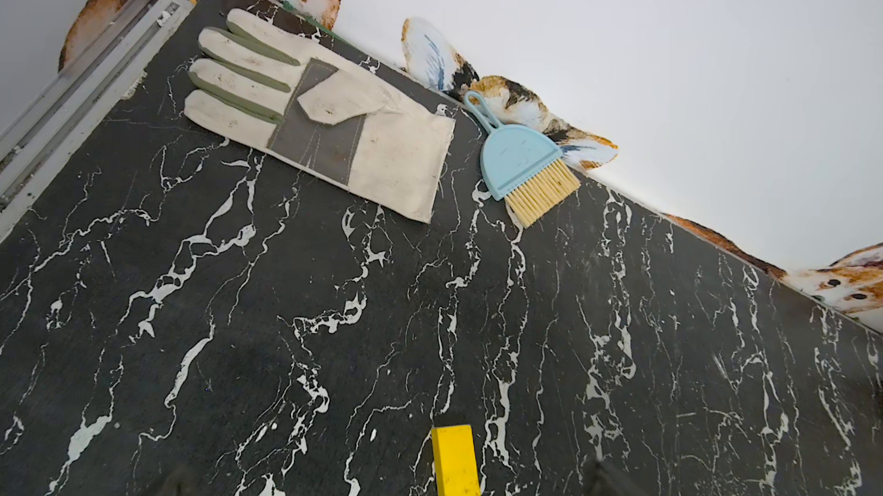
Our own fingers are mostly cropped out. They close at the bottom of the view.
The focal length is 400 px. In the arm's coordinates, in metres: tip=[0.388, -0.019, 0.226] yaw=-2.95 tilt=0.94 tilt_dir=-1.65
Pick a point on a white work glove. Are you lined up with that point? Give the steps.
White work glove: at (327, 117)
Going straight down, the gripper lands at: (290, 462)
Gap right in the picture ~ 0.006 m
Gap up in the picture ~ 0.282 m
Picture right, in the arm's axes = (cos(yaw), sin(yaw)) = (cos(-2.95), sin(-2.95)) = (-0.982, -0.190)
Picture up, in the arm's axes = (-sin(yaw), cos(yaw)) = (0.190, -0.982)
Move = gap right * picture right + gap up * picture up = 0.006 * (-0.982, -0.190) + 0.282 * (0.190, -0.982) = (0.048, -0.278) m
New position = tip + move = (0.388, -0.019) + (0.048, -0.278) = (0.436, -0.297) m
Distance to move = sqrt(0.048**2 + (-0.278)**2) = 0.282 m
Lined up (within 0.02 m)? 0.282 >= 0.02, so no
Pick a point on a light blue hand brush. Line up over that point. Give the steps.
Light blue hand brush: at (521, 157)
Going straight down, the gripper lands at: (290, 462)
Gap right in the picture ~ 0.223 m
Gap up in the picture ~ 0.289 m
Picture right, in the arm's axes = (cos(yaw), sin(yaw)) = (cos(-2.95), sin(-2.95)) = (-0.982, -0.190)
Picture up, in the arm's axes = (-sin(yaw), cos(yaw)) = (0.190, -0.982)
Move = gap right * picture right + gap up * picture up = 0.223 * (-0.982, -0.190) + 0.289 * (0.190, -0.982) = (-0.164, -0.326) m
New position = tip + move = (0.388, -0.019) + (-0.164, -0.326) = (0.224, -0.345) m
Distance to move = sqrt((-0.164)**2 + (-0.326)**2) = 0.365 m
Lined up already (within 0.02 m)? 0.365 >= 0.02, so no
